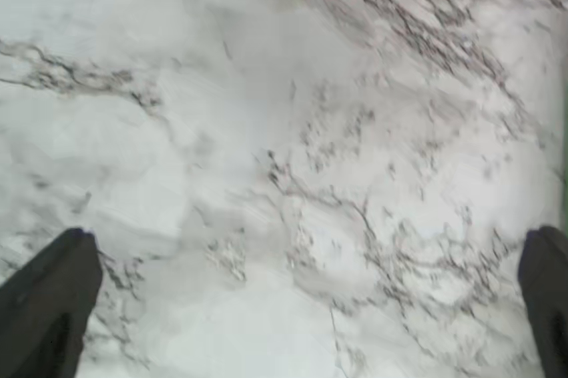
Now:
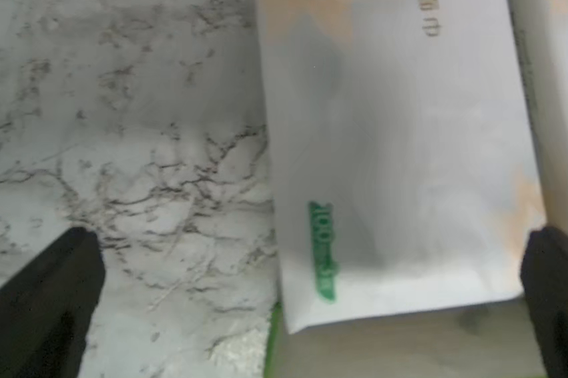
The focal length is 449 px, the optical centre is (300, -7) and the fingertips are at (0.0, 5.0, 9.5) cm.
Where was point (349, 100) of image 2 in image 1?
out of view
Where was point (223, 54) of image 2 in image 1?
[518, 163]
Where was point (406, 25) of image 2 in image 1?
out of view
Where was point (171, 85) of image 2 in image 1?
[471, 172]
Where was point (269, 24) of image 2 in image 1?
out of view
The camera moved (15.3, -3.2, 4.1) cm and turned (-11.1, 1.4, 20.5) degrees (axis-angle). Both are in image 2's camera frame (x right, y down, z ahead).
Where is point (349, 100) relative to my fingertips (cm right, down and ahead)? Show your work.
Same point in image 1: out of view, so can't triangulate
Depth by eye ≈ 14.1 cm
Right of the camera ≈ 1.5 cm
Down from the camera ≈ 3.1 cm
Offset = (right, down, depth) - fingertips = (1.5, 3.1, 14.1) - (0.0, 5.0, 9.5) = (1.5, -1.9, 4.6) cm
Between the fingers? no
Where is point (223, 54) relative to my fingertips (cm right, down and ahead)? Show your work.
Same point in image 1: (518, 163)
Lens distortion: small
With the camera's turn undone = (518, 163) rotated by (11.1, -1.4, -20.5) degrees = (526, -10)
Shift in x = 526 - 223 = 303 px
Pixels from centre = 526 - 300 = 226 px
Depth = (focal length × move right - pixels from centre × move ahead) / shift = (449 × 15.3 - 226 × 4.1) / 303 = (6869.7 - 926.6) / 303 = 5943.1 / 303 = 19.6 cm
Right of the camera ≈ -3.4 cm
Down from the camera ≈ 2.5 cm
Offset = (right, down, depth) - fingertips = (-3.4, 2.5, 19.6) - (0.0, 5.0, 9.5) = (-3.4, -2.5, 10.1) cm
Between the fingers? no
